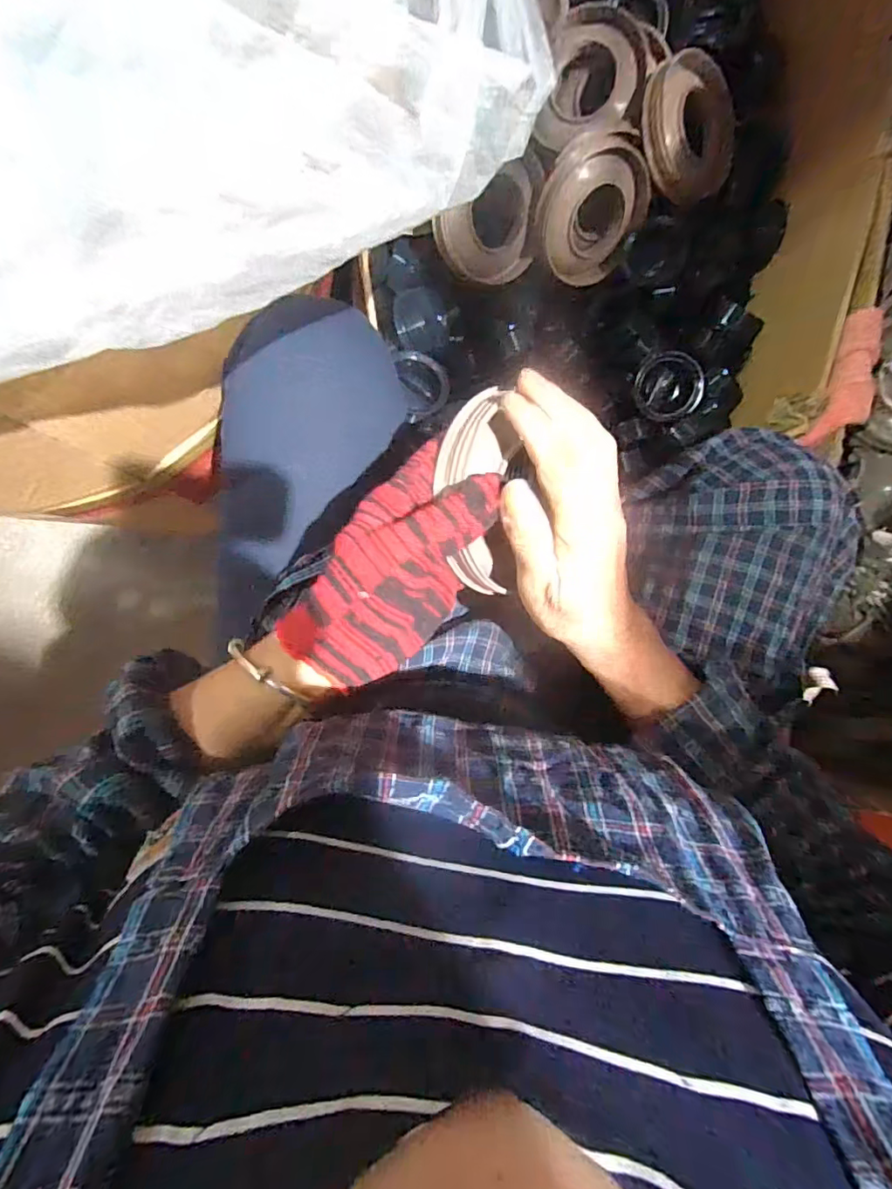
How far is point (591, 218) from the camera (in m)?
0.528
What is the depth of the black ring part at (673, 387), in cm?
56.7
